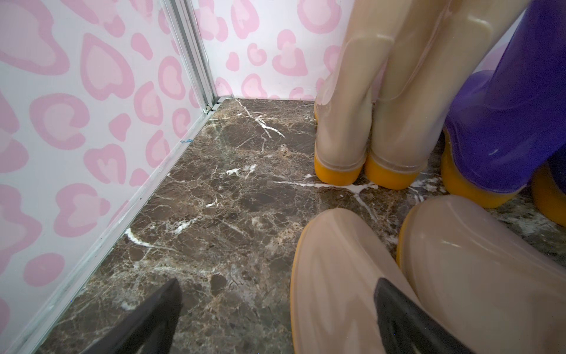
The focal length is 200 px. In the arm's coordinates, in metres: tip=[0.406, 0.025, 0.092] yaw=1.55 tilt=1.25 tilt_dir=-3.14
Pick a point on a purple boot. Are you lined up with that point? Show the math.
Purple boot: at (506, 119)
Going straight down, the gripper lands at: (283, 326)
Gap right in the picture ≈ 0.190 m
Gap up in the picture ≈ 0.115 m
Picture right, in the arm's axes = (cos(yaw), sin(yaw)) = (cos(1.55), sin(1.55)) = (0.021, 1.000)
Picture up, in the arm's axes = (-sin(yaw), cos(yaw)) = (-1.000, 0.021)
Move = gap right × picture right + gap up × picture up = 0.190 × (0.021, 1.000) + 0.115 × (-1.000, 0.021) = (-0.111, 0.192) m
Target = tip + move = (0.406, 0.025) + (-0.111, 0.192) = (0.295, 0.217) m
Distance to move = √((-0.111)² + 0.192²) = 0.222 m
Lined up (within 0.02 m)? 0.222 ≥ 0.02, so no
